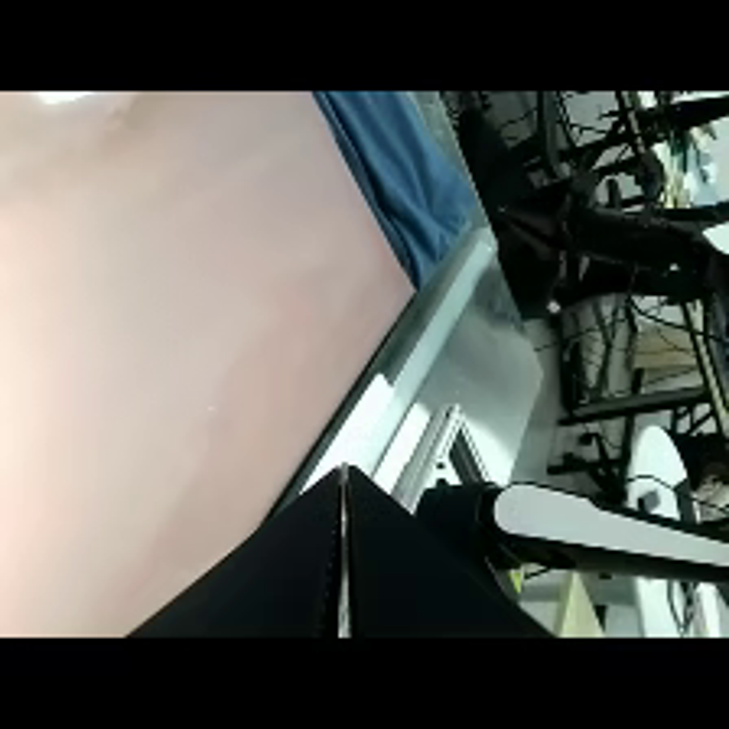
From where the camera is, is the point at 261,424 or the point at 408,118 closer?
the point at 261,424

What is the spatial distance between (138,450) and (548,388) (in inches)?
126.23

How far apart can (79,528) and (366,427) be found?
363 millimetres

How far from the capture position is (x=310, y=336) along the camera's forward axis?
0.785m

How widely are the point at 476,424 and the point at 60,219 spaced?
0.668 metres

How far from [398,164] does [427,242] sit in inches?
4.27

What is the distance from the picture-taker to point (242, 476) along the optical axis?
66.6 cm

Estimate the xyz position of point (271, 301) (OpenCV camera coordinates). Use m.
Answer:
(-0.064, -0.072, 0.739)

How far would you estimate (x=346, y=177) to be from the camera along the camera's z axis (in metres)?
0.894

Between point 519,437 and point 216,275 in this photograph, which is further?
point 519,437

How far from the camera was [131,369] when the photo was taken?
58.3 centimetres

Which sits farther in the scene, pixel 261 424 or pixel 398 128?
pixel 398 128

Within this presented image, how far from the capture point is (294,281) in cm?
77.7

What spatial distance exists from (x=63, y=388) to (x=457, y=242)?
732 millimetres

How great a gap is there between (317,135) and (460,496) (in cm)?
42.0

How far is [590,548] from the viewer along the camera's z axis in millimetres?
722

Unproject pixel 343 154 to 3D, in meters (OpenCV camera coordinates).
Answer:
(0.004, -0.256, 0.897)

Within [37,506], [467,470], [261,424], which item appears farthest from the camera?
[467,470]

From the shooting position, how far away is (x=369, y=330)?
88.3cm

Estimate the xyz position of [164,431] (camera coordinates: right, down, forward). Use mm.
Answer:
(-135, 42, 601)

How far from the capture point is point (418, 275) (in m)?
1.002

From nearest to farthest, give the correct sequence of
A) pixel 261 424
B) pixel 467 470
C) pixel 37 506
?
pixel 37 506
pixel 261 424
pixel 467 470

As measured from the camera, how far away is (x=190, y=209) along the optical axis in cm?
66.7
